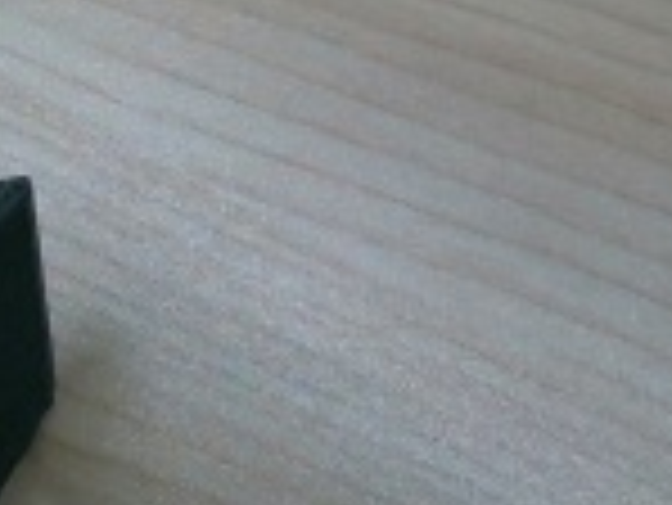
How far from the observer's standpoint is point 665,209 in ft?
0.352

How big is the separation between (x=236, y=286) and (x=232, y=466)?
1.9cm

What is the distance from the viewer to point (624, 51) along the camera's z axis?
0.115 metres

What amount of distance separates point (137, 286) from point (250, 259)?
12 millimetres

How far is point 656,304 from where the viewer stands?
104 millimetres

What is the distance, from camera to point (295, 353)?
10.4 cm

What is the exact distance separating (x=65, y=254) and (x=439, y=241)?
1.62 inches

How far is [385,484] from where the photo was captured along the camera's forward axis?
9.9cm

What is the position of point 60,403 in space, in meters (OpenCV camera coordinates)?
(-0.028, 0.015, 0.104)

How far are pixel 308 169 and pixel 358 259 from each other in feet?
0.040

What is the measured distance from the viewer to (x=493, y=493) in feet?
0.322

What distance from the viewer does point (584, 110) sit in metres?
0.112

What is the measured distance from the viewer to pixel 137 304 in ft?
0.353

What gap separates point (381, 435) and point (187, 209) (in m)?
0.033

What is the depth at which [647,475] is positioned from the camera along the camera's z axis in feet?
0.320

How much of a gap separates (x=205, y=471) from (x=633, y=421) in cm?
4.3

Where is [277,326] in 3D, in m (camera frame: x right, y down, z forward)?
(-0.006, 0.008, 0.106)

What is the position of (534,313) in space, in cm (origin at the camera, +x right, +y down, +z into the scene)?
(2.1, 0.6, 10.4)
